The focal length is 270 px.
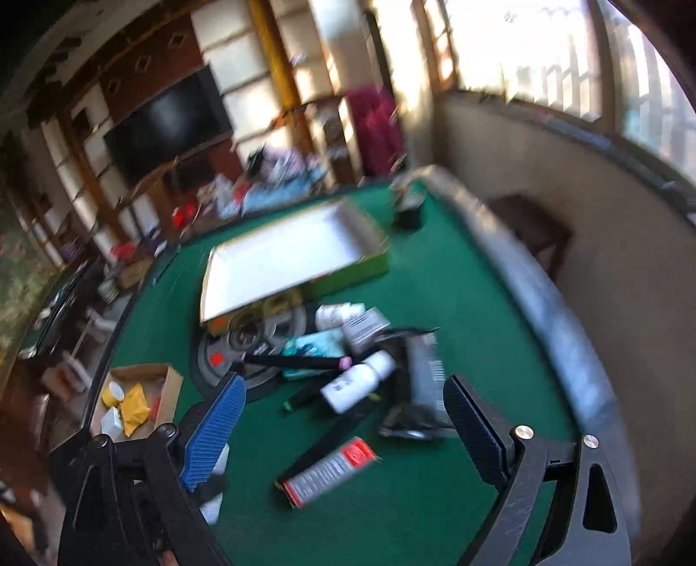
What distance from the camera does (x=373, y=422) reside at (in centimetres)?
26.1

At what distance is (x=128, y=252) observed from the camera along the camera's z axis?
2018 mm

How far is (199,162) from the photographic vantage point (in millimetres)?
1822

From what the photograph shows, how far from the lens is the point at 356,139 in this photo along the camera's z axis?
3.534 ft

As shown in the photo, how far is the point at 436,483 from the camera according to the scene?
20.1 cm

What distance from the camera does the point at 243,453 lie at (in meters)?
0.26

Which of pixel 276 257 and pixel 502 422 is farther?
pixel 276 257

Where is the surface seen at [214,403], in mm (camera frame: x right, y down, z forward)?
(-47, 38, 84)

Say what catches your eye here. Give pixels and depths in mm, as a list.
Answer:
- dark packet [418,392]: 234 mm
- red-and-white box [331,473]: 209 mm
- white bottle [357,383]: 265 mm
- cardboard box [135,401]: 307 mm

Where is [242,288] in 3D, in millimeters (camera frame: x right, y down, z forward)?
(-186, -23, 472)

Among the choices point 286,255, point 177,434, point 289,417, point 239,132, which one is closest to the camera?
point 177,434

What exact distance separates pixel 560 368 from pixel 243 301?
487 mm

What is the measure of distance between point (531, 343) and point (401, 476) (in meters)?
0.22

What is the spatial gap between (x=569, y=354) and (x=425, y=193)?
0.47 metres

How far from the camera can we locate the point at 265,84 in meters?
1.50

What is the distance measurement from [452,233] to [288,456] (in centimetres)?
43.3

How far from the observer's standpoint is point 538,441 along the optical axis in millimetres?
60

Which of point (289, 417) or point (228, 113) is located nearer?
point (289, 417)
